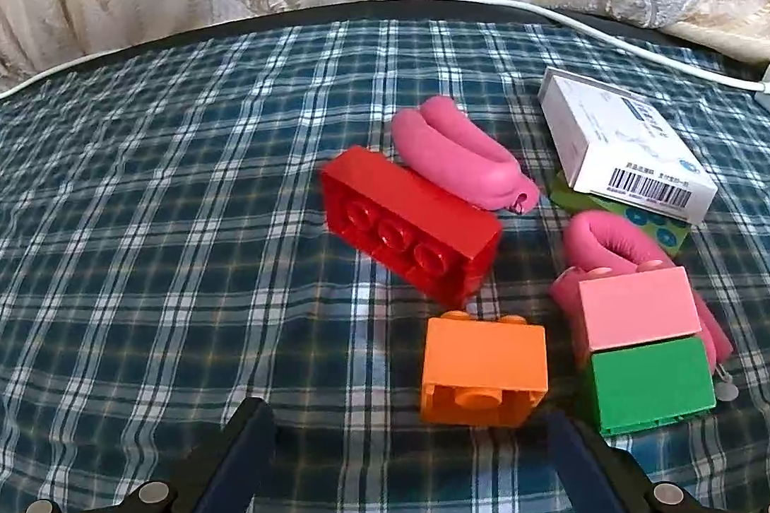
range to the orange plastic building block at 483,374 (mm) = 104
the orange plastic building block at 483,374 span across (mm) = 31
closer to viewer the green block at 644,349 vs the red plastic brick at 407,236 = green block
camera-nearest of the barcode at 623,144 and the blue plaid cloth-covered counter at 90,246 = barcode
